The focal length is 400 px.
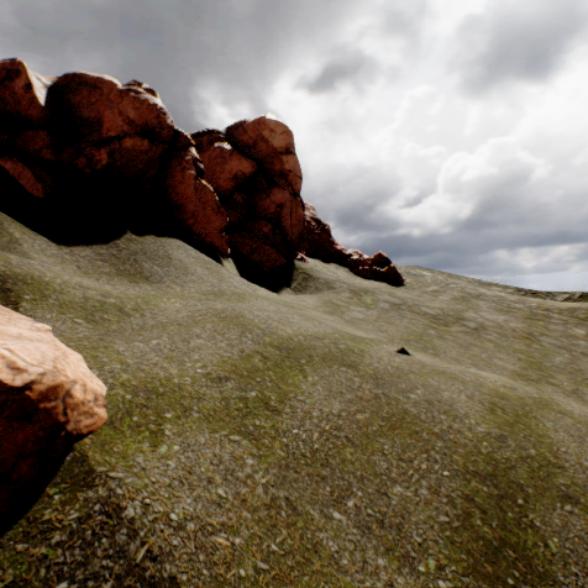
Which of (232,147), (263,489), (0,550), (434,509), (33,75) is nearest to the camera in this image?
(0,550)

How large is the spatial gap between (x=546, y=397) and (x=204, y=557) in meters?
8.78

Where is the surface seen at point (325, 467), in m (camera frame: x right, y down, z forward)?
(0.34, 2.01, 4.73)

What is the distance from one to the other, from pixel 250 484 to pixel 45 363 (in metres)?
2.31

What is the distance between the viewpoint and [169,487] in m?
3.35

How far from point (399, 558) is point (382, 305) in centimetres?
1353

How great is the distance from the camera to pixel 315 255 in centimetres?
2471

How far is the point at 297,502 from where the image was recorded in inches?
161

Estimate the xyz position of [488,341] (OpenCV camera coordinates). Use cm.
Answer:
(750, 182, 1643)

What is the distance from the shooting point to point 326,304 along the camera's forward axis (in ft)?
50.1

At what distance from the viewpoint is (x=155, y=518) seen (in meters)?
3.02

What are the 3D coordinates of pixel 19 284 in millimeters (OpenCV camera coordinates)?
(-4302, -146, 5760)

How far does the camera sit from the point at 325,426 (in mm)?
5374

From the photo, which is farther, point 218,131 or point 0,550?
point 218,131

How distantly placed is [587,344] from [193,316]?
18.7 m

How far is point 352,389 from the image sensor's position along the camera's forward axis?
6.50 meters

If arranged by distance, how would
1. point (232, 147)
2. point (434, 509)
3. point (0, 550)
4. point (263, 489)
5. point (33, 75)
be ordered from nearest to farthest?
point (0, 550)
point (263, 489)
point (434, 509)
point (33, 75)
point (232, 147)

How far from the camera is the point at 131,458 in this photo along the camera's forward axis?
11.2ft

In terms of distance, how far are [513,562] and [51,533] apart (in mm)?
4638

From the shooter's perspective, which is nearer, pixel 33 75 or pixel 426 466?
pixel 426 466

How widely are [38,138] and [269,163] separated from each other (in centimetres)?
1362

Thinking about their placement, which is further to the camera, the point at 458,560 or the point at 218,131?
the point at 218,131

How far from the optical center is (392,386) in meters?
6.92
